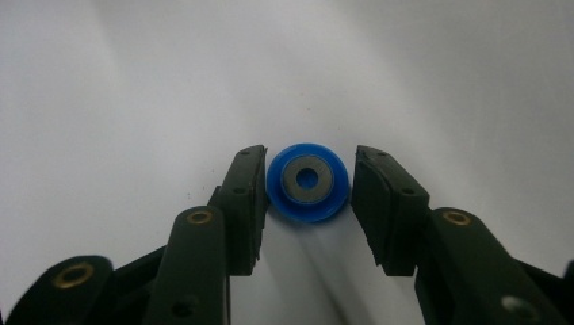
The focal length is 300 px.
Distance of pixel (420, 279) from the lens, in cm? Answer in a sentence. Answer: Its depth is about 6.8cm.
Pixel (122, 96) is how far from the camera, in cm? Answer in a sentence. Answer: Its depth is about 12.8cm.
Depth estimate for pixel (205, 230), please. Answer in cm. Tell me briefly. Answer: Roughly 6.4cm.
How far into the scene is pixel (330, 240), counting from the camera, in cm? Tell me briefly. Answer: Roughly 10.5cm from the viewpoint.
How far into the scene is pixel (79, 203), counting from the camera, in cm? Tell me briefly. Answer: Approximately 11.1cm.
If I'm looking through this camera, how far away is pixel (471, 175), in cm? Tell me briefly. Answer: Somewhere near 11.5cm.
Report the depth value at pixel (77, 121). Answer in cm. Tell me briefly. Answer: 12.4cm.
